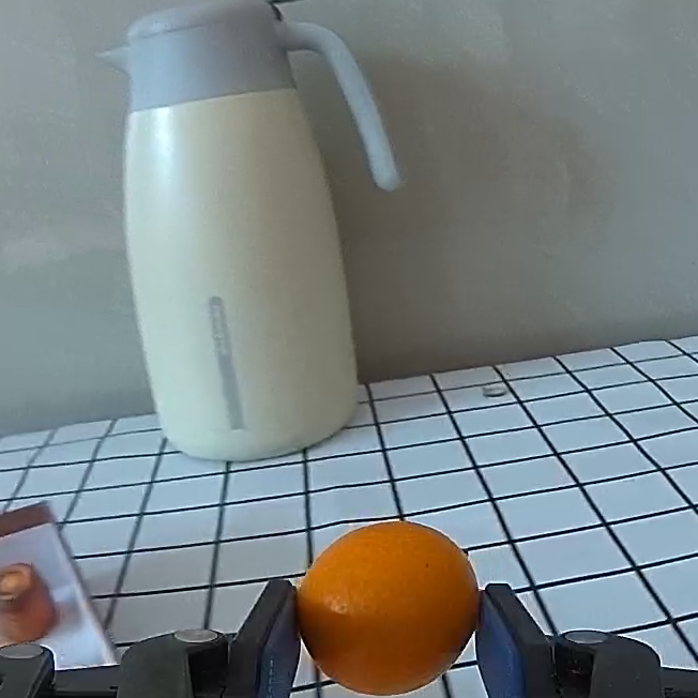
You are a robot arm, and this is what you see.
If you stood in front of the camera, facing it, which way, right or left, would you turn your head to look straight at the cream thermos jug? right
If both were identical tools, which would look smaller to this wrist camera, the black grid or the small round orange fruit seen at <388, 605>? the black grid
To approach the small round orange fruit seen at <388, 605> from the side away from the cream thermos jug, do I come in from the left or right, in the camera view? right
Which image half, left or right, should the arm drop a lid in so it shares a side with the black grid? right
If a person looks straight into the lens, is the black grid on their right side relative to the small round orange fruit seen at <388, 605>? no
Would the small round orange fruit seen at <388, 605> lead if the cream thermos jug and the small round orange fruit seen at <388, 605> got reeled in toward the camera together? yes
